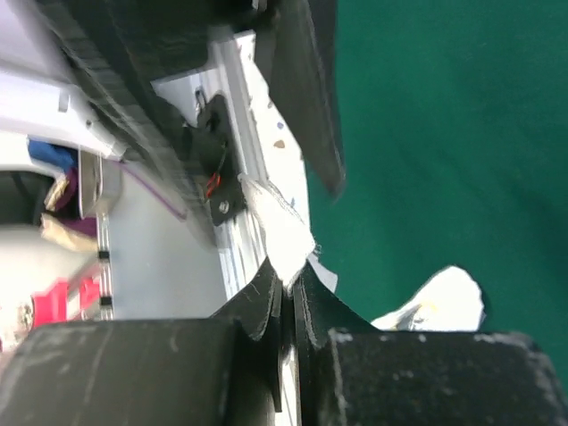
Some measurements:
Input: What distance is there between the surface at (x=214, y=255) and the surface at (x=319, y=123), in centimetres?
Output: 42.5 centimeters.
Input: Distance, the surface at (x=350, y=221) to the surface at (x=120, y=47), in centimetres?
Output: 28.4 centimeters.
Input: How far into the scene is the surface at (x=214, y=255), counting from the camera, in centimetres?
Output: 51.7 centimeters.
